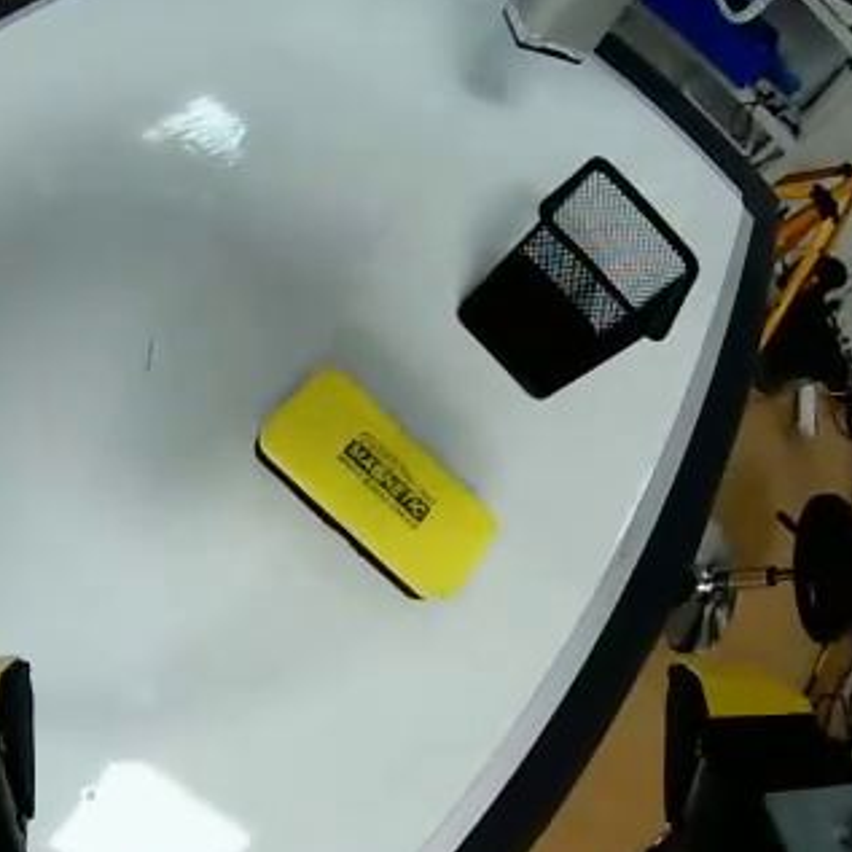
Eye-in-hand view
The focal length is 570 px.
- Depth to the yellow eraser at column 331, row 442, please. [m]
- The yellow eraser at column 331, row 442 sits about 0.243 metres away.
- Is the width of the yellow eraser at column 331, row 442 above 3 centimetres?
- Yes
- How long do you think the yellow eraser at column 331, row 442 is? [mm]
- Best guess, 110 millimetres.
